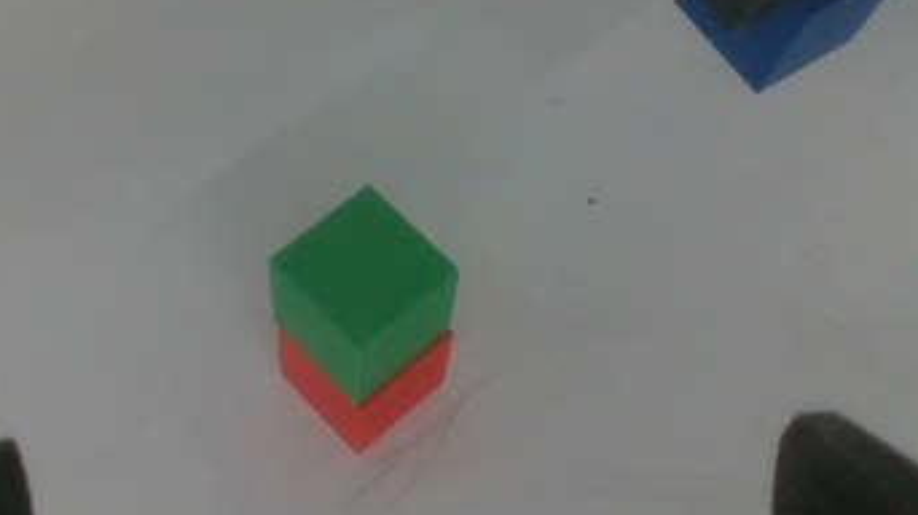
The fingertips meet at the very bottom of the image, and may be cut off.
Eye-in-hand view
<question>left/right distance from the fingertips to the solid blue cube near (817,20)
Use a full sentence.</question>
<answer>The side offset from the fingertips to the solid blue cube near (817,20) works out to 13.8 cm right.</answer>
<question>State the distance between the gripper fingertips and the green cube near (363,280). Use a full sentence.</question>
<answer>Distance from the claw tips to the green cube near (363,280) is estimated at 31.3 cm.</answer>
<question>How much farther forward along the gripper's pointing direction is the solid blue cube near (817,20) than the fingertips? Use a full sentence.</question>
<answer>The approach-axis offset between the TCP and the solid blue cube near (817,20) is 28.1 cm.</answer>
